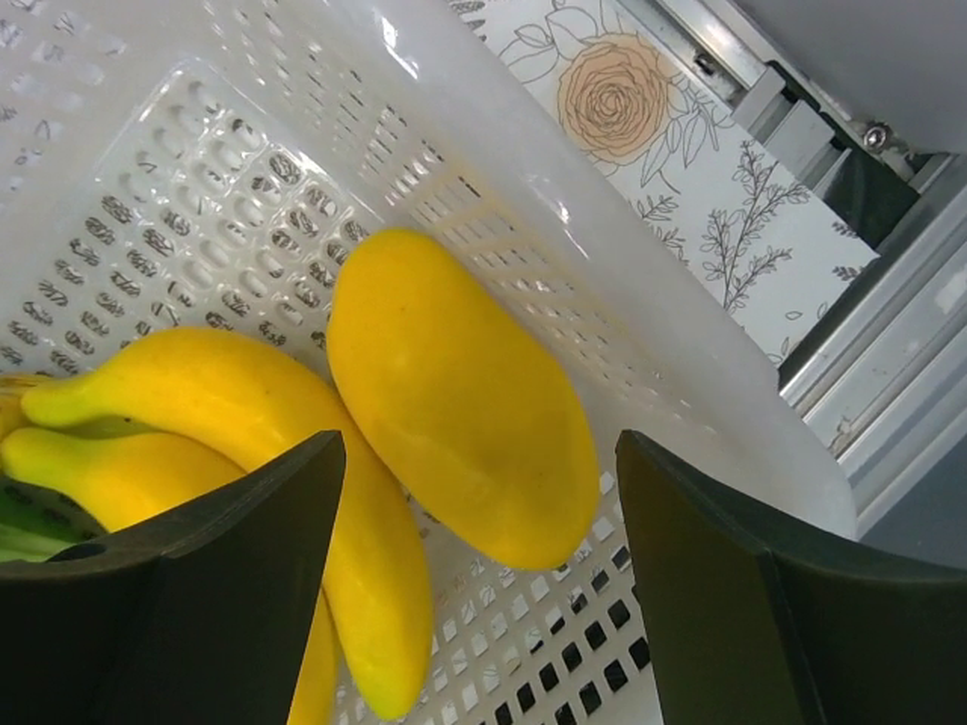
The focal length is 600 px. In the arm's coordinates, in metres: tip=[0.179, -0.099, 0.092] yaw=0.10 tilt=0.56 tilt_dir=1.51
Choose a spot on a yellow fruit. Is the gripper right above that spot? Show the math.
Yellow fruit: at (464, 407)
Spot straight below the gripper: (472, 412)
Gap right in the image ≈ -0.003 m
Gap up in the image ≈ 0.001 m
Image right, in the arm's axes = (cos(yaw), sin(yaw)) = (cos(0.10), sin(0.10)) = (0.995, 0.100)
Image up, in the arm's axes = (-sin(yaw), cos(yaw)) = (-0.100, 0.995)
Move = gap right × image right + gap up × image up = -0.003 × (0.995, 0.100) + 0.001 × (-0.100, 0.995) = (-0.003, 0.001) m
Target = tip + move = (0.179, -0.099) + (-0.003, 0.001) = (0.176, -0.098) m
Length of the move = √((-0.003)² + 0.001²) = 0.003 m
Lined up (within 0.02 m)? 0.003 < 0.02, so yes
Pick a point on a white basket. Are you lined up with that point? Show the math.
White basket: at (203, 151)
Spot straight below the gripper: (472, 412)
Gap right in the image ≈ -0.084 m
Gap up in the image ≈ 0.073 m
Image right, in the arm's axes = (cos(yaw), sin(yaw)) = (cos(0.10), sin(0.10)) = (0.995, 0.100)
Image up, in the arm's axes = (-sin(yaw), cos(yaw)) = (-0.100, 0.995)
Move = gap right × image right + gap up × image up = -0.084 × (0.995, 0.100) + 0.073 × (-0.100, 0.995) = (-0.091, 0.064) m
Target = tip + move = (0.179, -0.099) + (-0.091, 0.064) = (0.088, -0.035) m
Length of the move = √((-0.091)² + 0.064²) = 0.111 m
Lined up (within 0.02 m)? 0.111 ≥ 0.02, so no
